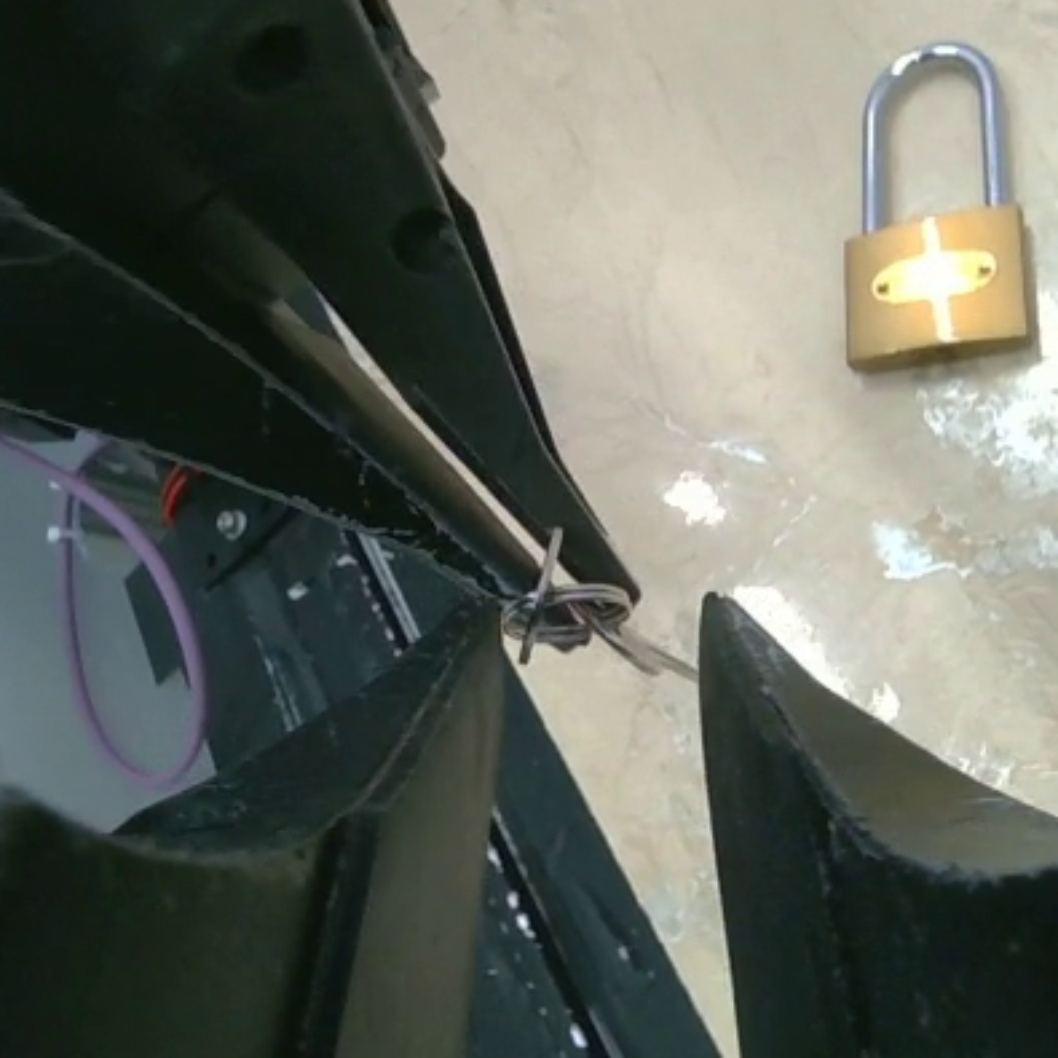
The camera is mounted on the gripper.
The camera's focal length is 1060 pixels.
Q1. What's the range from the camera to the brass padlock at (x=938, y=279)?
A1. 33 cm

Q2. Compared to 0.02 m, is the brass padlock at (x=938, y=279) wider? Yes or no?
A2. yes

